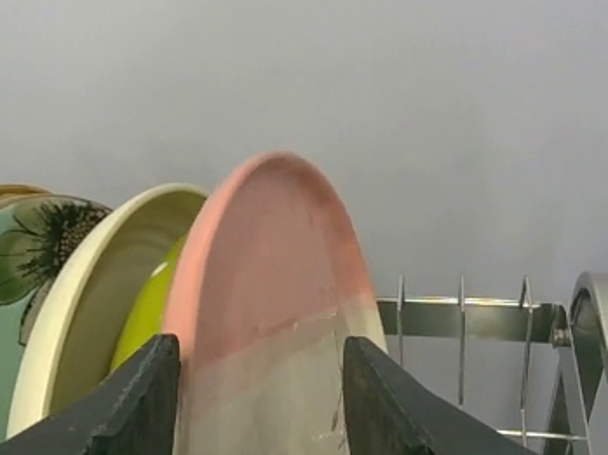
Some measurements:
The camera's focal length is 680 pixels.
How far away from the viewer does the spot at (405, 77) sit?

approx. 43.7 centimetres

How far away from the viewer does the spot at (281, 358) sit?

approx. 21.3 centimetres

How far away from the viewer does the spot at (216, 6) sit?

approx. 42.5 centimetres

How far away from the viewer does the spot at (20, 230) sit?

approx. 25.6 centimetres

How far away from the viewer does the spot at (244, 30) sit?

approx. 43.2 centimetres

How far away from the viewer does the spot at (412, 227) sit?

approx. 51.2 centimetres

